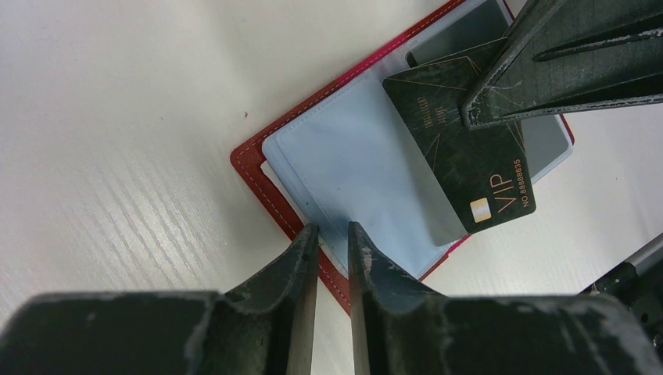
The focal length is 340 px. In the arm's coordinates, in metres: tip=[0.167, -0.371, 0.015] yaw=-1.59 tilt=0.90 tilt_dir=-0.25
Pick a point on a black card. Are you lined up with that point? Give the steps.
Black card: at (475, 158)
Going straight down, the gripper lands at: (331, 230)
Error right in the image ≈ 0.066 m
Error up in the image ≈ 0.032 m
Image right, in the arm's axes = (cos(yaw), sin(yaw)) = (cos(-1.59), sin(-1.59)) = (-0.019, -1.000)
Image up, in the arm's axes = (-sin(yaw), cos(yaw)) = (1.000, -0.019)
Move = error right * image right + error up * image up = 0.066 * (-0.019, -1.000) + 0.032 * (1.000, -0.019) = (0.031, -0.067) m
Goal = tip + move = (0.167, -0.371) + (0.031, -0.067) = (0.198, -0.438) m
Distance to move = sqrt(0.031^2 + (-0.067)^2) = 0.074 m
Lined up (within 0.02 m)? 0.074 >= 0.02, so no
